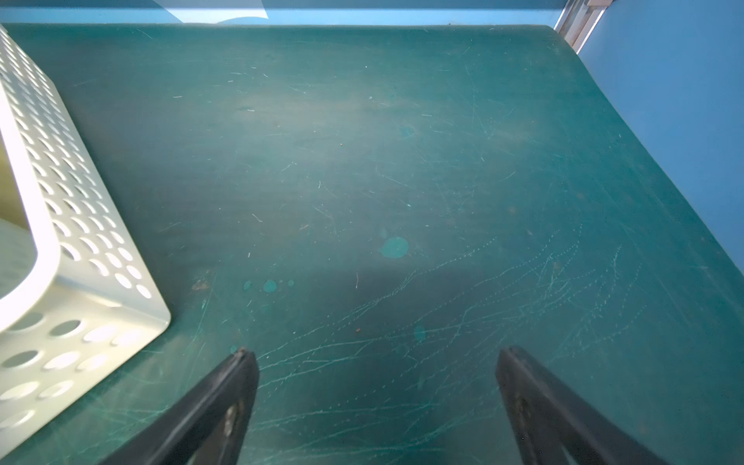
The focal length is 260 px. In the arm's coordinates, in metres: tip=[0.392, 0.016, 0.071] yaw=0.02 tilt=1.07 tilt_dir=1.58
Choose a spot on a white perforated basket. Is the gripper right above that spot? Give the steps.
White perforated basket: at (83, 312)
Where the gripper would land: (370, 387)
Offset right in the image: about -0.125 m
Offset up in the image: about 0.021 m
Image right, in the arm's axes = (cos(yaw), sin(yaw)) = (cos(0.02), sin(0.02)) = (1.000, 0.020)
Image up, in the arm's axes = (-sin(yaw), cos(yaw)) = (-0.020, 1.000)
Move = offset right * image right + offset up * image up = -0.125 * (1.000, 0.020) + 0.021 * (-0.020, 1.000) = (-0.125, 0.019) m
New position = tip + move = (0.392, 0.016) + (-0.125, 0.019) = (0.267, 0.035) m
Length of the move = sqrt((-0.125)^2 + 0.019^2) = 0.126 m
Lined up (within 0.02 m)? 0.126 >= 0.02, so no
